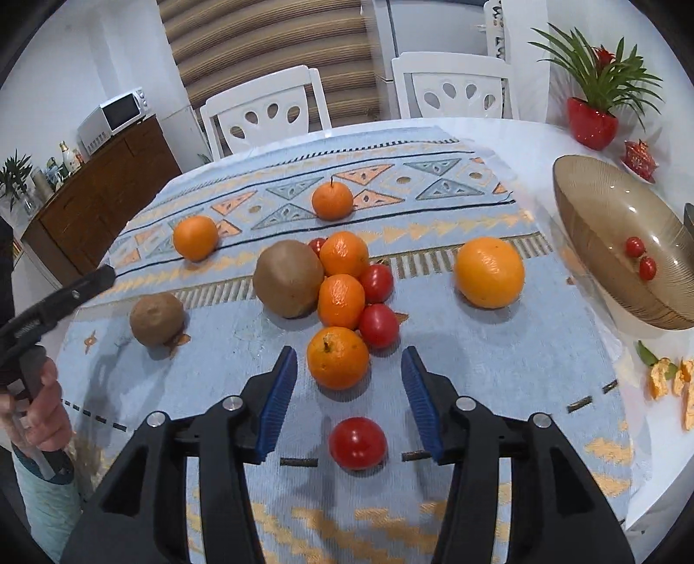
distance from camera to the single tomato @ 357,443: 12.6 cm
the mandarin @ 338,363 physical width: 4.0 cm
